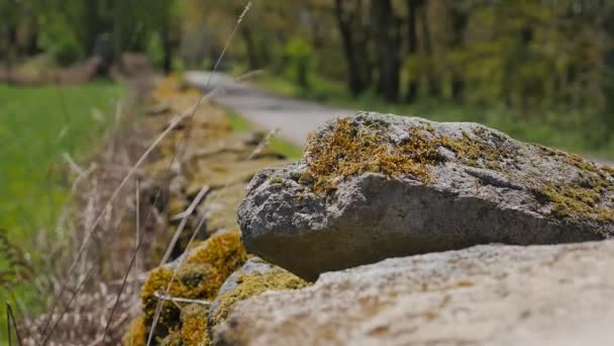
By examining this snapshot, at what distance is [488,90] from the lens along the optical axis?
934 inches

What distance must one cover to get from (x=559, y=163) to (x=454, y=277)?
33.1 inches

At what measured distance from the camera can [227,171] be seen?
5117mm

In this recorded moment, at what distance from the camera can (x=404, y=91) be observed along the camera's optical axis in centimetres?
3728

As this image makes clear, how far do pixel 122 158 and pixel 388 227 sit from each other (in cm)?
527

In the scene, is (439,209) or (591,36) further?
(591,36)

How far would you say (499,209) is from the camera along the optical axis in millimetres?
1986

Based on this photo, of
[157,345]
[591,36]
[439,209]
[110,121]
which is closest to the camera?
[439,209]

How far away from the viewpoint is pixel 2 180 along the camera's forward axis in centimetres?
1034

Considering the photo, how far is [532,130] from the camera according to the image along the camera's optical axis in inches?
663

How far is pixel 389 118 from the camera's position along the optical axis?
85.0 inches

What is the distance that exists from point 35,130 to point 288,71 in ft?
91.3

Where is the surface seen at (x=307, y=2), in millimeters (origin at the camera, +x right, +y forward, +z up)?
(21, 33031, 7037)

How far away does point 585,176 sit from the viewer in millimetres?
2232

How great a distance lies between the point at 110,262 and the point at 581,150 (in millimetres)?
11877

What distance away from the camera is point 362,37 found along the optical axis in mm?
33688

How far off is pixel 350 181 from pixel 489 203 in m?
0.35

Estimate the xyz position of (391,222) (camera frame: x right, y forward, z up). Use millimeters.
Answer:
(207, 1959, -120)

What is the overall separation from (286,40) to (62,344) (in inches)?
1925

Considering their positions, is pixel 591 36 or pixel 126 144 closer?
pixel 126 144

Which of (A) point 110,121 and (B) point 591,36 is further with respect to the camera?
(B) point 591,36

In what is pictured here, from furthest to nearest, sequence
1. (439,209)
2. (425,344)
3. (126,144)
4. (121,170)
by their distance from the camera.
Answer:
(126,144) > (121,170) > (439,209) > (425,344)

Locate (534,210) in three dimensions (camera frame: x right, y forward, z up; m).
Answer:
(0.58, 2.02, -0.10)
